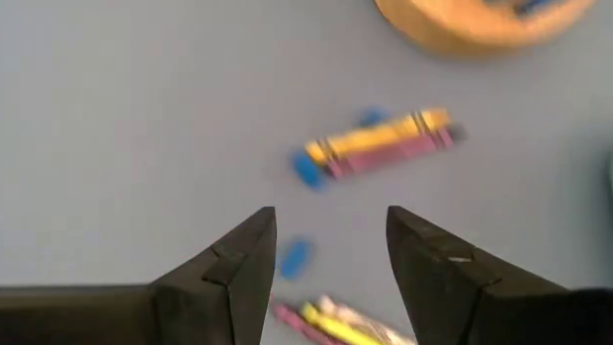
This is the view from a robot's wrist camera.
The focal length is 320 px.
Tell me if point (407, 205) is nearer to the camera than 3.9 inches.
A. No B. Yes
A. No
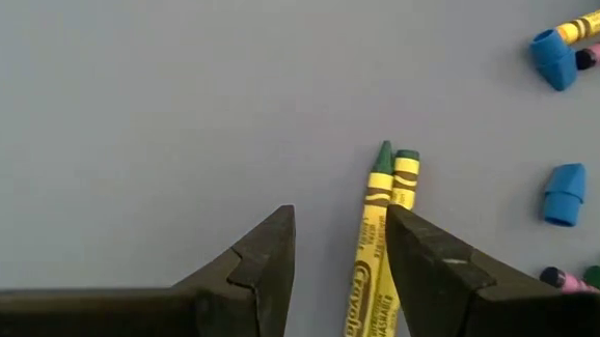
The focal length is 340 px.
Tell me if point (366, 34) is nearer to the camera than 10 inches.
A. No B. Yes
B. Yes
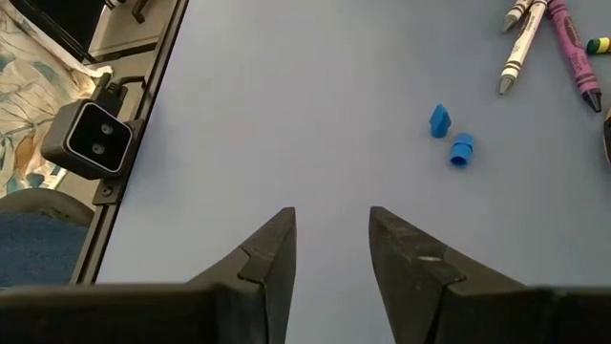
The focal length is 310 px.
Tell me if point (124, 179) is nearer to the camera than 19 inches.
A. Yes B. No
A. Yes
